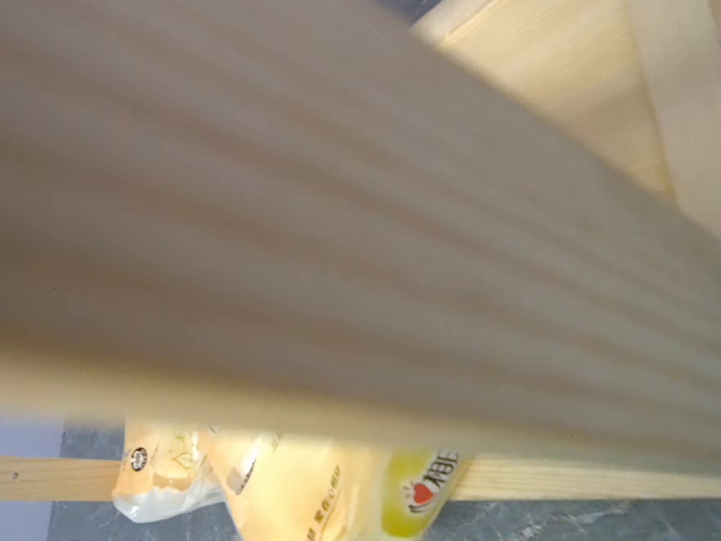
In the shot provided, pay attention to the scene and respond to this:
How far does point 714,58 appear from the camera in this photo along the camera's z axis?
0.17m

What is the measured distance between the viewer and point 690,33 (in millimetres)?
171

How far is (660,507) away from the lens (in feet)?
0.53

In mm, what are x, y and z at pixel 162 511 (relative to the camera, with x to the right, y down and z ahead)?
(-98, 110, 259)

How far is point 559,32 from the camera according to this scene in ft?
0.67

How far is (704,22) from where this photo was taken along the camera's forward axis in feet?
0.56

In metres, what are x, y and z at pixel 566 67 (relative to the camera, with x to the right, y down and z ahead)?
(0.068, -0.064, 0.199)

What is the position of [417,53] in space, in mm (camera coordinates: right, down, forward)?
(6, -22, 61)

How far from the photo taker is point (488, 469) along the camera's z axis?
0.18 m

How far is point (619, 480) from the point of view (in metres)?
0.17

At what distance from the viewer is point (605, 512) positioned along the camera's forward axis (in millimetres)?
169

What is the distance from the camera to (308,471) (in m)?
0.17
